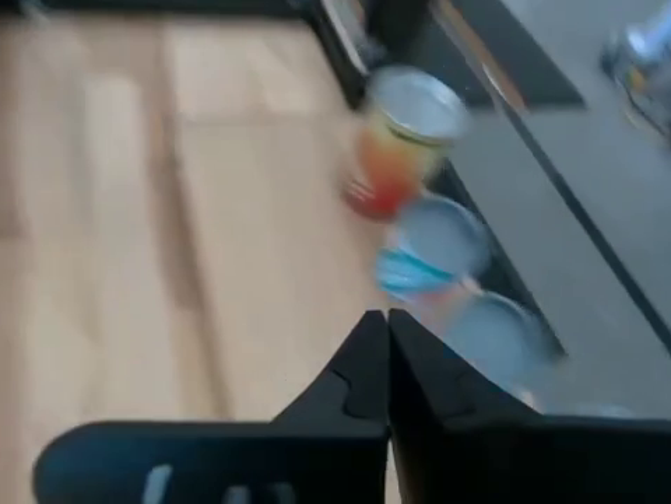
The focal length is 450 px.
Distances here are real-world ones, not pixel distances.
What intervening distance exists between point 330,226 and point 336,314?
7.8cm

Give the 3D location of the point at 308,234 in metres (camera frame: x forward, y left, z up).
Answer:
(0.351, 0.021, 0.013)

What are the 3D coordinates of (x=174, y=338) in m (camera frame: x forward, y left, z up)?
(0.331, 0.118, -0.063)

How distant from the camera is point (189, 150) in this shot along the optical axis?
379 mm

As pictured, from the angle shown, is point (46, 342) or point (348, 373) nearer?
point (348, 373)

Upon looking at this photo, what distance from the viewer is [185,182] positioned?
1.183 ft

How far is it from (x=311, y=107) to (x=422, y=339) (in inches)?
18.23

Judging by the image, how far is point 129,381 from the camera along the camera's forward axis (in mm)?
307

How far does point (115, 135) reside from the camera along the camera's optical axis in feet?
1.393

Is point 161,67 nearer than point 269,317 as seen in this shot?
No

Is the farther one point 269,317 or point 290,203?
point 290,203

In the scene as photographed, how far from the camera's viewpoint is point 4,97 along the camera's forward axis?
0.417m

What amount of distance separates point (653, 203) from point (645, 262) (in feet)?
1.000

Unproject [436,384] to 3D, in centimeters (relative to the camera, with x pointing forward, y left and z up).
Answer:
(6.9, -1.6, -2.0)

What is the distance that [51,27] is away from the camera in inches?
18.94

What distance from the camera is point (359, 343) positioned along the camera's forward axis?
85mm

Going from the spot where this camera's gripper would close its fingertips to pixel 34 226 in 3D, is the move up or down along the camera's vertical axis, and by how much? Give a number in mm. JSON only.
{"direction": "up", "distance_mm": 39}

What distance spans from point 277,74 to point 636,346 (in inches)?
46.87

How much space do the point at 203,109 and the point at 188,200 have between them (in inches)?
6.33

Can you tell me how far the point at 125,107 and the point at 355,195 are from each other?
257mm

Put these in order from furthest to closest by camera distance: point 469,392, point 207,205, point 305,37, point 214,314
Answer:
point 305,37
point 207,205
point 214,314
point 469,392

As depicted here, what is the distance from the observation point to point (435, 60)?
60.7 centimetres

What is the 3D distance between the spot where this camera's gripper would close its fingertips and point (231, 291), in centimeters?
21.7

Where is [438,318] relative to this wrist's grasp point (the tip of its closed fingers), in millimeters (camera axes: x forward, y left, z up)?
(222, -64, -29)

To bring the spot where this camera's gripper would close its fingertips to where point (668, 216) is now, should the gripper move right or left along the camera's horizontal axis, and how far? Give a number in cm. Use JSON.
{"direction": "right", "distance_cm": 116.7}

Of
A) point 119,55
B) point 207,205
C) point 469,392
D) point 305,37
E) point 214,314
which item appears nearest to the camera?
point 469,392

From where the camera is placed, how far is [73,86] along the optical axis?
44.5cm
